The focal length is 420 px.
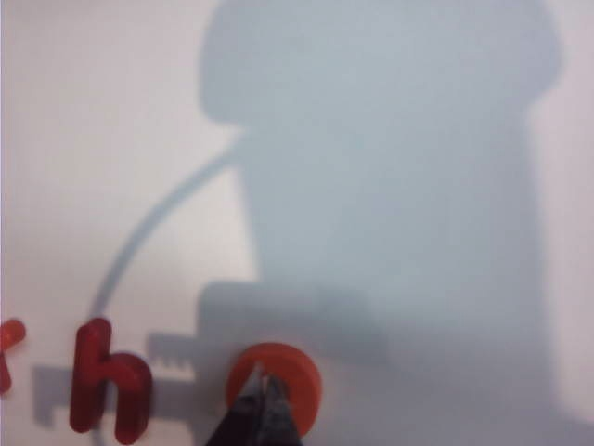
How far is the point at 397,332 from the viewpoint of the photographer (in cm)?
10.7

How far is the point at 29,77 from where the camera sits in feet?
0.371

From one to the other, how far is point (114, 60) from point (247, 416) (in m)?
0.092

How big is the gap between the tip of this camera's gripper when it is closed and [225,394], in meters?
0.019

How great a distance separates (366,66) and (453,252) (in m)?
0.049

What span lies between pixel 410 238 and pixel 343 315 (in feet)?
0.085

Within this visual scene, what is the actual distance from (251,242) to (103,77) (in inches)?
2.26

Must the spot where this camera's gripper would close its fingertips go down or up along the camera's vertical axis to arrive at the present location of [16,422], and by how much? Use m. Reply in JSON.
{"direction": "down", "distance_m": 0.024}

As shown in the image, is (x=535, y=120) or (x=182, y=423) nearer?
(x=535, y=120)

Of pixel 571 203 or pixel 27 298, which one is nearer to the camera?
pixel 571 203

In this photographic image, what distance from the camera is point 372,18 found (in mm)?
99

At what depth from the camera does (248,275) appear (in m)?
0.111

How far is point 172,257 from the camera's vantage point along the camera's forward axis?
0.113 meters

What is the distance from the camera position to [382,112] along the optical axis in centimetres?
10.1

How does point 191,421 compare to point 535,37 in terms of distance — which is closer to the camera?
point 535,37

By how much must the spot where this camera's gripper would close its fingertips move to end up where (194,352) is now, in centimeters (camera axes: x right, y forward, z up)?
(-2.1, 2.0, 0.1)

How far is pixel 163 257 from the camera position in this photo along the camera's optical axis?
114 mm

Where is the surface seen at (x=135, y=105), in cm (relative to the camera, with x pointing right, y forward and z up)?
(-4.3, 11.0, 3.0)

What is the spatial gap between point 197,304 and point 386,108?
7.0 cm

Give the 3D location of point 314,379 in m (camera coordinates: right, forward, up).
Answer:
(0.003, 0.106, -0.040)

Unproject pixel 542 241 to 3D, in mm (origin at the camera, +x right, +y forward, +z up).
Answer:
(56, 99, -5)

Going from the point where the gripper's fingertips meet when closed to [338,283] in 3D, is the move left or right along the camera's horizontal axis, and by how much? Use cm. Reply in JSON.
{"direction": "right", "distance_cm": 1.8}

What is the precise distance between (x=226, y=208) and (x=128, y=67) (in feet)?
0.144

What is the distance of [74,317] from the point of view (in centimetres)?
12.0

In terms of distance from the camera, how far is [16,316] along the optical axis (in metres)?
0.122
